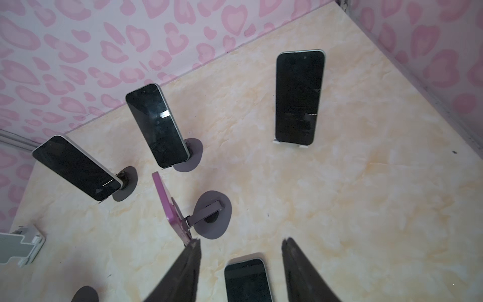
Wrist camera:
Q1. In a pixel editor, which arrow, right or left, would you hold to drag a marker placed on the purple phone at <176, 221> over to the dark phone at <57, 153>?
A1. Left

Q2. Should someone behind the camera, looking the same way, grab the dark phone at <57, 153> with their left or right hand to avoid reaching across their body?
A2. Left

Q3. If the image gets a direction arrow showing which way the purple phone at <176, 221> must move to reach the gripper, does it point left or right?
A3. Right

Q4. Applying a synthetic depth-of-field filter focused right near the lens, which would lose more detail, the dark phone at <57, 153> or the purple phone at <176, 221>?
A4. The dark phone

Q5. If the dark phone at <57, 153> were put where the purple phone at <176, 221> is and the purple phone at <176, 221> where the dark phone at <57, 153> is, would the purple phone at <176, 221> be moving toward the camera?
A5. No

